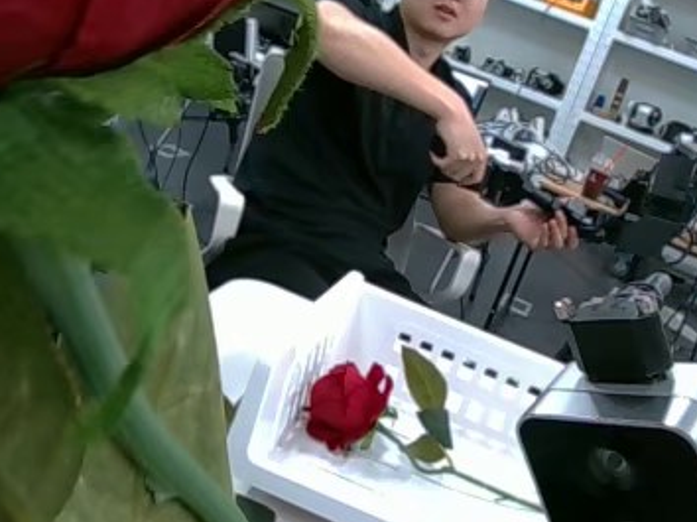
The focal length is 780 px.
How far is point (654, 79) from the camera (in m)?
5.490
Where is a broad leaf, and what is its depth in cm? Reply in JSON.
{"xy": [426, 385], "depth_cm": 71.0}
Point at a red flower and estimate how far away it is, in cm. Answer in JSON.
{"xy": [341, 406], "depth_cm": 70.1}
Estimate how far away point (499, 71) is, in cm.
576.8
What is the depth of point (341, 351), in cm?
82.5
